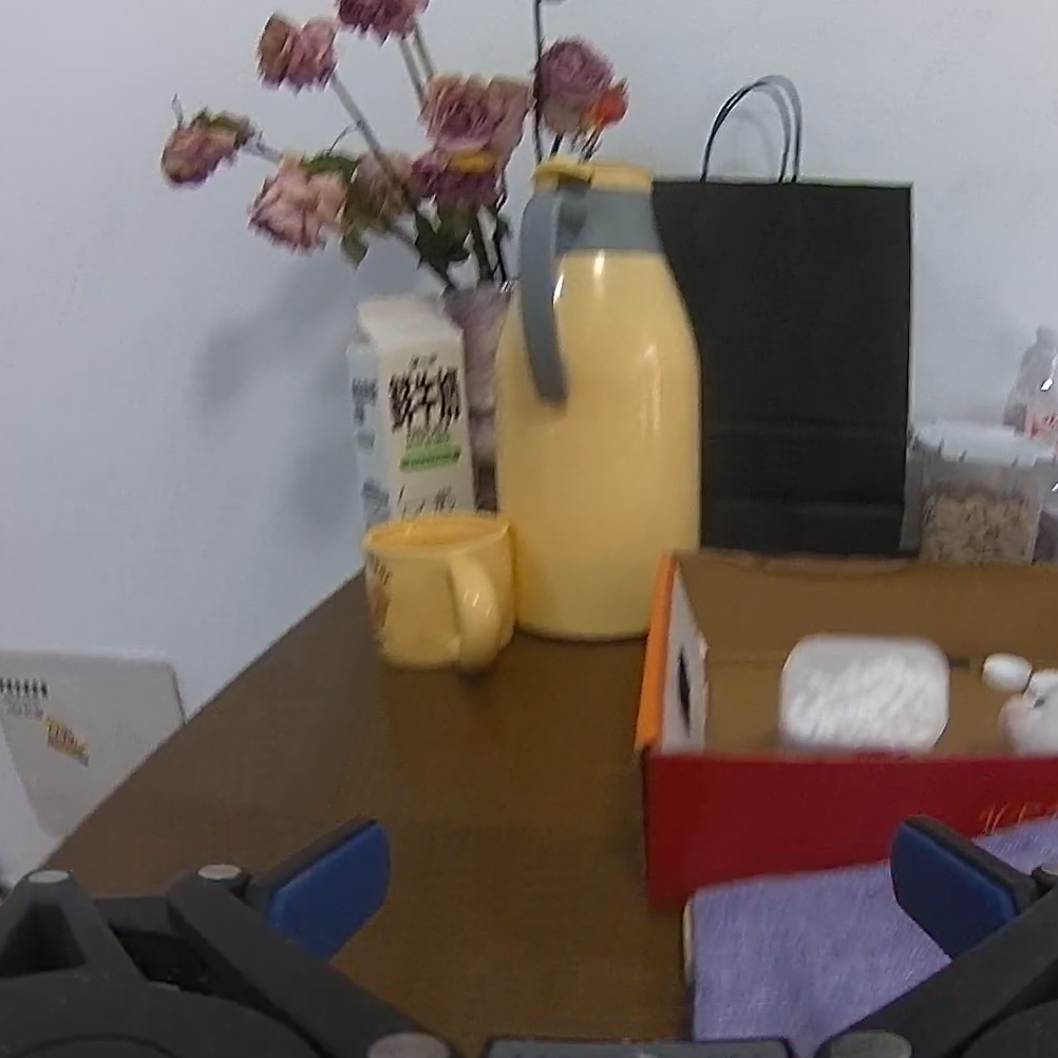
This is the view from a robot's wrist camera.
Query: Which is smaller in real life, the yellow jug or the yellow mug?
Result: the yellow mug
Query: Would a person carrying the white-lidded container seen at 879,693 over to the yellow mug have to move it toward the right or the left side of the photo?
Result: left
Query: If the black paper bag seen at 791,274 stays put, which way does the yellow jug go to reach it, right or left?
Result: right
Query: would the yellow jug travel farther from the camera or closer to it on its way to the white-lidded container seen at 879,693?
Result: closer
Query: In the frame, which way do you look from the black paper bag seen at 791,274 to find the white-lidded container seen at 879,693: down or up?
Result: down
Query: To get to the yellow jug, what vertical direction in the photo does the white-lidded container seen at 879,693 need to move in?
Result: up
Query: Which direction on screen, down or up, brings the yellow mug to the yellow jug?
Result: up
